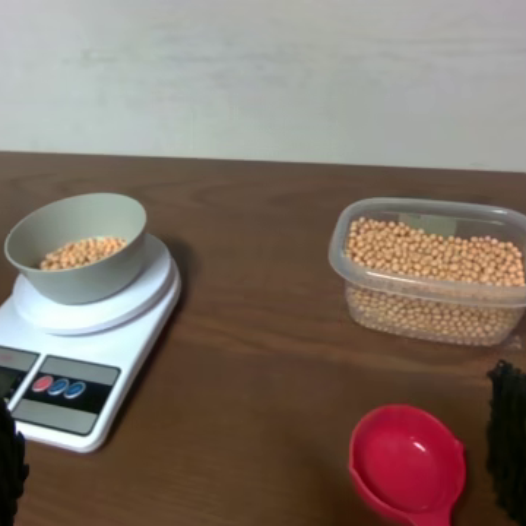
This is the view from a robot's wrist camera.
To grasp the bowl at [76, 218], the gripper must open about 4.5 inches.
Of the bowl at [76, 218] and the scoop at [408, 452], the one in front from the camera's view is the scoop.
